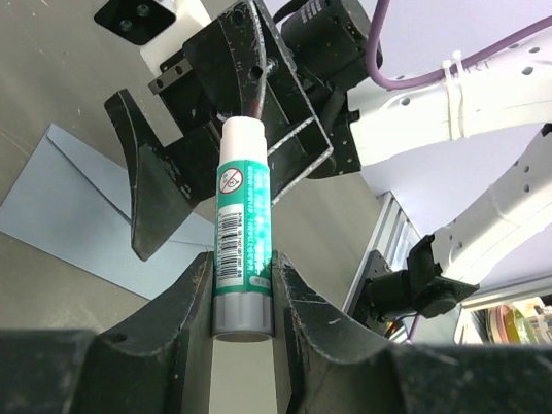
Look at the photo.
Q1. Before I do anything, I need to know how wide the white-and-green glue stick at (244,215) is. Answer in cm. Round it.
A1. 2 centimeters

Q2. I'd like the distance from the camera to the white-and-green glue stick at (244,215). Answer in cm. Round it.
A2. 13 centimeters

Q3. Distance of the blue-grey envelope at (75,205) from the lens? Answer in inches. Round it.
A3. 13 inches

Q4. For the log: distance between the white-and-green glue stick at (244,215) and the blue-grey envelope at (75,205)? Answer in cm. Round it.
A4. 25 centimeters

